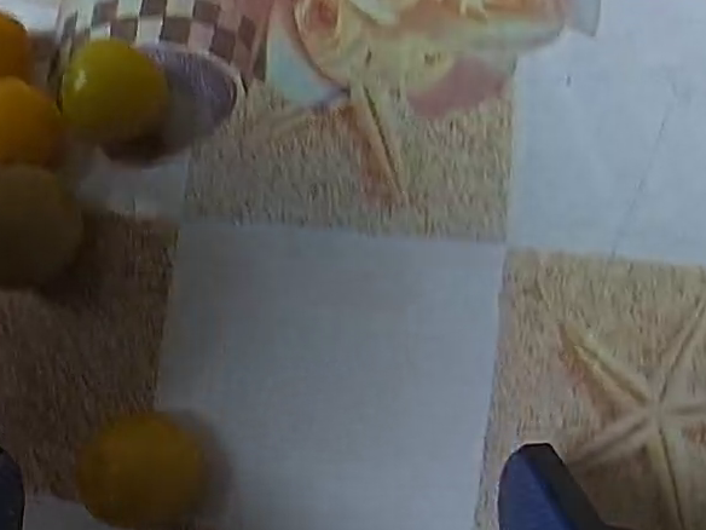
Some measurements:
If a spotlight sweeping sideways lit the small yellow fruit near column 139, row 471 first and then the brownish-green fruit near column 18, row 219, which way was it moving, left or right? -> left
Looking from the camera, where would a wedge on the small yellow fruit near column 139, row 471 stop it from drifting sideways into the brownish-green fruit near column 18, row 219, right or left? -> left
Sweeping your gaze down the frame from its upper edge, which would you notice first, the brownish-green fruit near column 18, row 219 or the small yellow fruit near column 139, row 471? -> the brownish-green fruit
